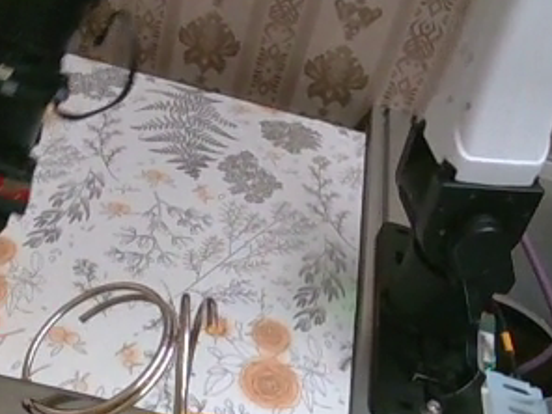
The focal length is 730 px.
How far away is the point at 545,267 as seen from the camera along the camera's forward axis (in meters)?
0.654

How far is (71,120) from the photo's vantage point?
649 mm

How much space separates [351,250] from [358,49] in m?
0.261

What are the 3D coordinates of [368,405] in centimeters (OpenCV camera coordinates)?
(5.7, 12.7, 48.3)

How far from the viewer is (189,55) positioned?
800 millimetres

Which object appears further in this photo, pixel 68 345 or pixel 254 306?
pixel 254 306

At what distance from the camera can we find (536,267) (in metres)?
0.643

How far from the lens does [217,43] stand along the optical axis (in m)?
0.786

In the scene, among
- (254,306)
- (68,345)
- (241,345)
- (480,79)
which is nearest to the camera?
(480,79)

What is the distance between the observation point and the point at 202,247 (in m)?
0.559

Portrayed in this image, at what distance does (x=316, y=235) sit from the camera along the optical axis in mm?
605

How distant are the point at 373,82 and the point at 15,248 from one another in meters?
0.438

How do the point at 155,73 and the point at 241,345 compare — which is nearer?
the point at 241,345

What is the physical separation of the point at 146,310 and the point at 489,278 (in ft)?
0.727

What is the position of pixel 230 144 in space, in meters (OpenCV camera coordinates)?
(-0.044, -0.058, 0.680)

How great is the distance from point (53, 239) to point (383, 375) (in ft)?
0.820

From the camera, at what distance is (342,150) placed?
72.3cm

